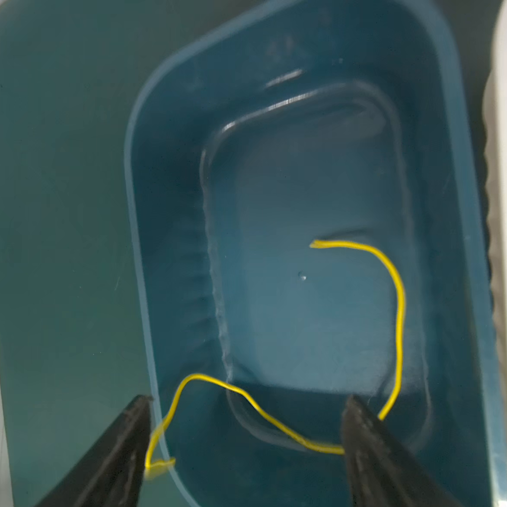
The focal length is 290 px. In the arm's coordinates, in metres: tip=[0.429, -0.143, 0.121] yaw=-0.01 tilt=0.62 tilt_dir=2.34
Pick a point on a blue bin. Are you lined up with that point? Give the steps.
Blue bin: at (139, 225)
Going straight down, the gripper lands at: (315, 326)
Gap right in the image ≈ -0.092 m
Gap up in the image ≈ 0.062 m
Image right, in the arm's axes = (cos(yaw), sin(yaw)) = (cos(-0.01), sin(-0.01)) = (1.000, -0.010)
Image up, in the arm's axes = (-sin(yaw), cos(yaw)) = (0.010, 1.000)
Move = gap right × image right + gap up × image up = -0.092 × (1.000, -0.010) + 0.062 × (0.010, 1.000) = (-0.091, 0.063) m
Target = tip + move = (0.429, -0.143) + (-0.091, 0.063) = (0.338, -0.080) m
Distance to move = √((-0.091)² + 0.063²) = 0.111 m
Lined up (within 0.02 m)? 0.111 ≥ 0.02, so no
